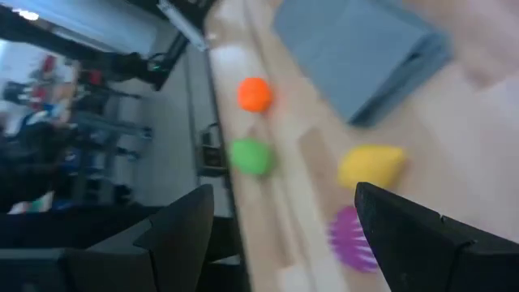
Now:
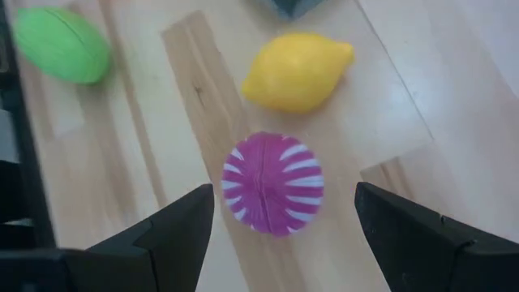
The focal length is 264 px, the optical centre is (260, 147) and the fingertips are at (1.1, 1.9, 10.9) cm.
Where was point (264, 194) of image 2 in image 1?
[349, 245]
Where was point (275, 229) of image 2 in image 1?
[358, 268]
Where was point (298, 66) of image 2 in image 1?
[363, 168]
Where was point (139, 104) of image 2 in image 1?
[288, 186]
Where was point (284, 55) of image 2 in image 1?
[355, 162]
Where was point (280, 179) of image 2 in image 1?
[352, 236]
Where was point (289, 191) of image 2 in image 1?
[359, 243]
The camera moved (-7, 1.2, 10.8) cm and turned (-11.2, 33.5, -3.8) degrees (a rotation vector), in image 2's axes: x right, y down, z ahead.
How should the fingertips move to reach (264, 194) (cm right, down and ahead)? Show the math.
In image 1: (349, 245)
Lens distortion: small
Corrected for the turn = (349, 245) rotated by (11.2, -33.5, 3.8) degrees = (184, 188)
Parallax in x = 184 - 264 = -80 px
Pixels from centre = 184 - 260 = -76 px
Depth = (focal length * move right - pixels from centre * move ahead) / parallax = (264 * (-7) - (-76) * 10.8) / (-80) = (-1848 - (-820.8)) / (-80) = -1027.2 / (-80) = 12.8 cm
Right of the camera = (x - centre x) * depth / focal length = (264 - 260) * 12.8 / 264 = 0.2 cm
Down from the camera = (y - centre y) * depth / focal length = (194 - 147) * 12.8 / 264 = 2.3 cm
From the fingertips = (right, down, depth) - fingertips = (0.2, 2.3, 12.8) - (1.1, 1.9, 10.9) = (-0.9, 0.4, 1.9) cm
If I closed now, would that point be between the fingertips? no
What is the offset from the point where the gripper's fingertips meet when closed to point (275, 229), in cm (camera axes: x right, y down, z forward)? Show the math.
In image 1: (358, 268)
Lens distortion: small
Corrected for the turn = (358, 268) rotated by (11.2, -33.5, 3.8) degrees = (191, 207)
Parallax in x = 191 - 275 = -84 px
Pixels from centre = 191 - 260 = -69 px
Depth = (focal length * move right - pixels from centre * move ahead) / parallax = (264 * (-7) - (-69) * 10.8) / (-84) = (-1848 - (-745.2)) / (-84) = -1102.8 / (-84) = 13.1 cm
Right of the camera = (x - centre x) * depth / focal length = (275 - 260) * 13.1 / 264 = 0.7 cm
Down from the camera = (y - centre y) * depth / focal length = (229 - 147) * 13.1 / 264 = 4.1 cm
From the fingertips = (right, down, depth) - fingertips = (0.7, 4.1, 13.1) - (1.1, 1.9, 10.9) = (-0.4, 2.2, 2.2) cm
If I closed now, would that point be between the fingertips? no
